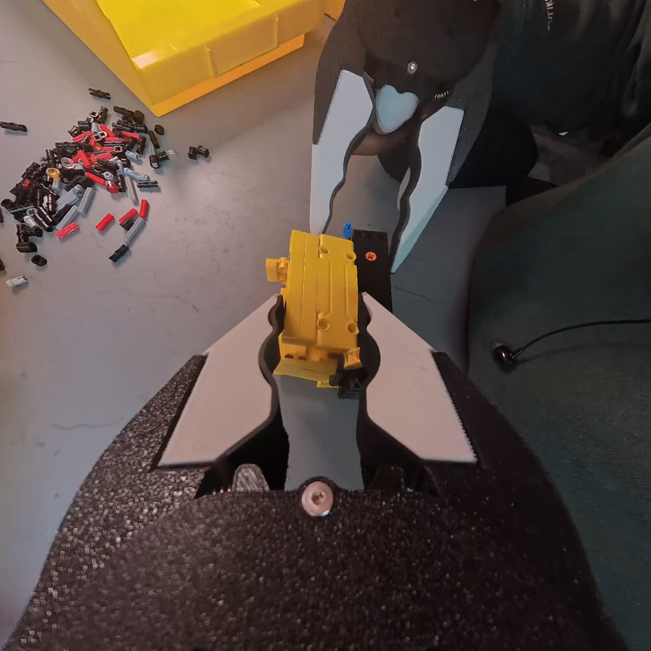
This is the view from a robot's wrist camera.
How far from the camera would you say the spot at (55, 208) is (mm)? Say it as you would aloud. two hundred fourteen millimetres
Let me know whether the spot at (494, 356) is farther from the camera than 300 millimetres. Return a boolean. false
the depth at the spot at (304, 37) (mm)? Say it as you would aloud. two hundred ninety-nine millimetres
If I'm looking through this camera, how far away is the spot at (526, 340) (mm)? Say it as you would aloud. one hundred eighty-nine millimetres
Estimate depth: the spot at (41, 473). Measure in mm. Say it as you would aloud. one hundred seventy-four millimetres
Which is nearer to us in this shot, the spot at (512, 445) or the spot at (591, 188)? the spot at (512, 445)
